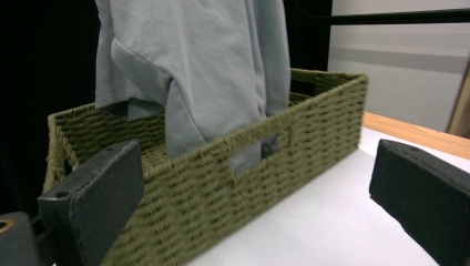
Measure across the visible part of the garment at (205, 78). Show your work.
True span: about 20.1 cm
Edges: (96, 78), (289, 78)
Apparent span = 289 - 96 = 193 px
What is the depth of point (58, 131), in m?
0.326
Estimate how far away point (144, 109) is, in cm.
24.6
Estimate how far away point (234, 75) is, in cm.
23.2
